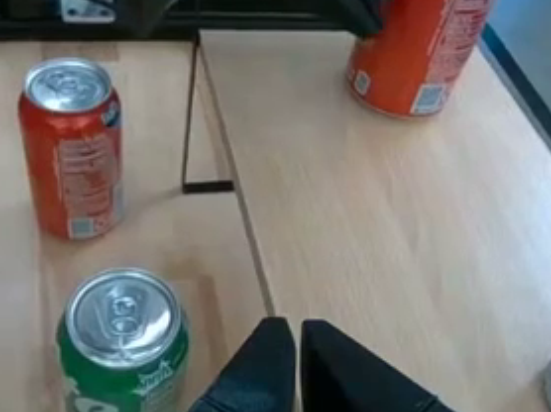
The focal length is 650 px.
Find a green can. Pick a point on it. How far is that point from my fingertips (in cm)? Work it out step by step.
Where the fingertips would meet: pixel (310, 351), depth: about 10.9 cm
Green can: pixel (121, 329), depth: about 29.4 cm
Forward = object depth - fingertip depth = 29.4 - 10.9 = 18.5 cm
Right of the fingertips: about -6.8 cm
Down from the fingertips: about 2.2 cm
Straight-line distance = sqrt(forward^2 + right^2 + down^2) = sqrt(18.5^2 + (-6.8)^2 + 2.2^2) = 19.8 cm
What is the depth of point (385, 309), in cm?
29.5
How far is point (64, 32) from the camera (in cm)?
63.4
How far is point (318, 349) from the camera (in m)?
0.093
